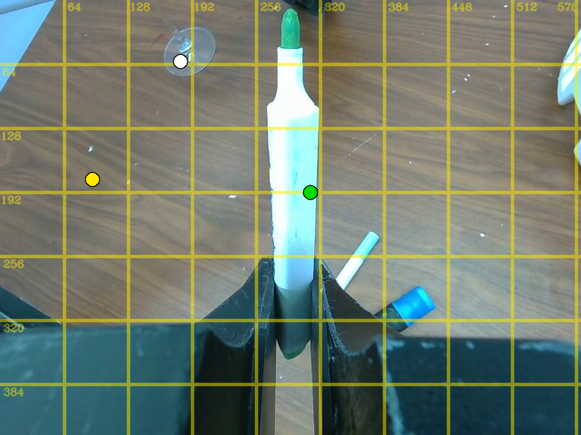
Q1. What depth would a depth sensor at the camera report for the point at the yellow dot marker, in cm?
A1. 48

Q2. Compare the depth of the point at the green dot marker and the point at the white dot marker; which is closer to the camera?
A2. point at the green dot marker

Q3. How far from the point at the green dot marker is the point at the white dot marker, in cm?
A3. 48

